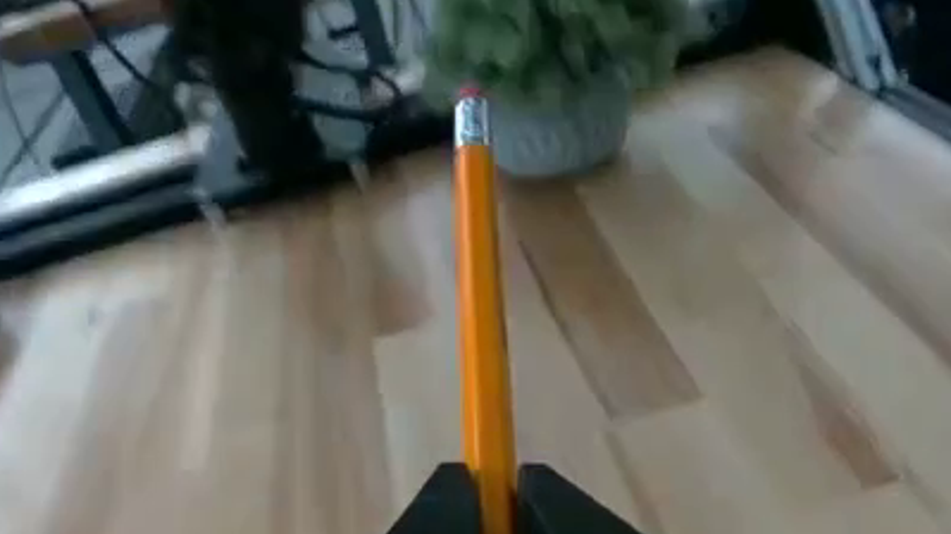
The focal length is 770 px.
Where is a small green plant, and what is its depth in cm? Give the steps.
Location: (561, 5)
Opposite edges: (437, 20), (687, 20)
Apparent size = 687 - 437 = 250 px
Real size ~ 13.5 cm
Distance from the camera = focal length * real size / apparent size = 770 * 13.5 / 250 = 41.6 cm
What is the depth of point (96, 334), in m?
0.485
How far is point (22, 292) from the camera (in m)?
0.556
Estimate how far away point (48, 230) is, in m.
0.588
